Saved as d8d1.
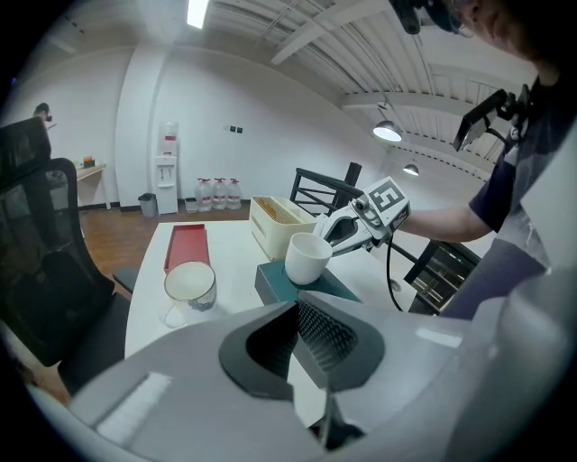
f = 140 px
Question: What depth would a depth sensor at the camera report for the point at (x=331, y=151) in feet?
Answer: 9.4 feet

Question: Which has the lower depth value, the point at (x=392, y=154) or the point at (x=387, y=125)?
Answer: the point at (x=387, y=125)

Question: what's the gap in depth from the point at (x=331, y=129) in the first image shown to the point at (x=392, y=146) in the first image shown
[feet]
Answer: 3.5 feet

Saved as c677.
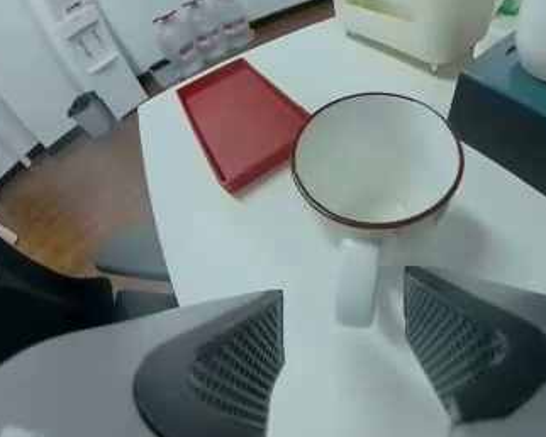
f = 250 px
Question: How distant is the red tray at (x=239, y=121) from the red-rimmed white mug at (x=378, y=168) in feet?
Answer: 0.6 feet

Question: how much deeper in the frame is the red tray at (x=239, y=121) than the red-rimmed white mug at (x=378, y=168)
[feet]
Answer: 0.4 feet

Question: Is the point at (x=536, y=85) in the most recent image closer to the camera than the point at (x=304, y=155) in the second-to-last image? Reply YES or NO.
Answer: YES

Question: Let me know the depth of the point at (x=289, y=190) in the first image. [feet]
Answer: 9.5 feet

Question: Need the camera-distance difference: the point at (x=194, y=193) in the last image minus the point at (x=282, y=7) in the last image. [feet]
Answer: -5.4 feet

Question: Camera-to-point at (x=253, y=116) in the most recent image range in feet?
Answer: 0.9 feet

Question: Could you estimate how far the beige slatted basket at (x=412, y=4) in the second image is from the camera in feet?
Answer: 0.6 feet

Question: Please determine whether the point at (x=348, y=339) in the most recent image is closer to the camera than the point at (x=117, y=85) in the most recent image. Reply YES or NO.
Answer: YES

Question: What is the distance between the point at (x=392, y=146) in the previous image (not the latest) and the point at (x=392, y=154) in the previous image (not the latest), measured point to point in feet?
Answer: 1.0 feet

